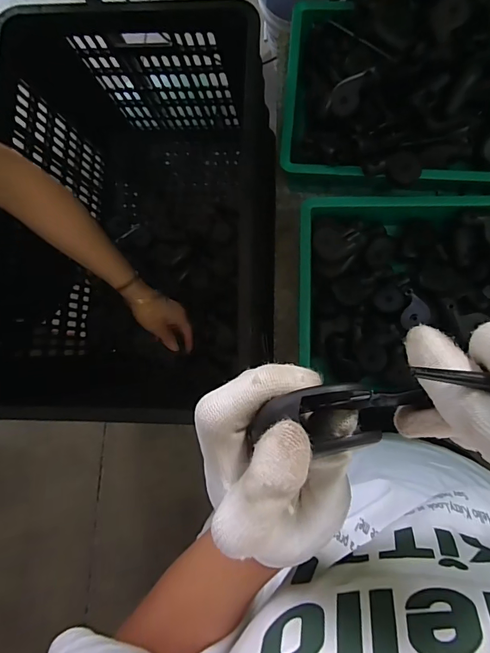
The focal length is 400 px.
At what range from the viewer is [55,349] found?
698mm

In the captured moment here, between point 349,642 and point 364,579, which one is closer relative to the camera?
point 349,642

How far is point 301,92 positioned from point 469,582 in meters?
0.612

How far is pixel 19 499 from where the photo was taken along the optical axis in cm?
143.8

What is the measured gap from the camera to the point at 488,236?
0.505 m

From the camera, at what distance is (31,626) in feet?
4.614

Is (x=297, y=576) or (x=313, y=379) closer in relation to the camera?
(x=313, y=379)

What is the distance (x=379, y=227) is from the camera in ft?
1.791

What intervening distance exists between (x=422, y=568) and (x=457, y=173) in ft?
1.683

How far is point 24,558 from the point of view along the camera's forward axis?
142.5 cm

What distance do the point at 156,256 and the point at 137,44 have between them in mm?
331

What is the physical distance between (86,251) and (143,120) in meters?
0.355

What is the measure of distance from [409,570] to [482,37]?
61.8 centimetres

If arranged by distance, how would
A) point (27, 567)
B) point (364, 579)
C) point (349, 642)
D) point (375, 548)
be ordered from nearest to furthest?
point (349, 642) → point (364, 579) → point (375, 548) → point (27, 567)

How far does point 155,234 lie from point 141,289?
0.623ft

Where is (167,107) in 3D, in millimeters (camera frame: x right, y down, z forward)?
(-139, -402, 720)

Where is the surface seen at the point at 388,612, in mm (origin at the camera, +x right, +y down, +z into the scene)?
(76, 147, 217)

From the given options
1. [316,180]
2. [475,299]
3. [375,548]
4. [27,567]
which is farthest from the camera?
[27,567]

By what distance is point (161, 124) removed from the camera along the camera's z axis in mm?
765

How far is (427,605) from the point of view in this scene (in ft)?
0.708

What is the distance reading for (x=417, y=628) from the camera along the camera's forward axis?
0.209 meters

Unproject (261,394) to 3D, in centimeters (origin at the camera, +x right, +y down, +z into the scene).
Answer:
(0.7, 2.6, 16.5)

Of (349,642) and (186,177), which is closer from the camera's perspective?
(349,642)
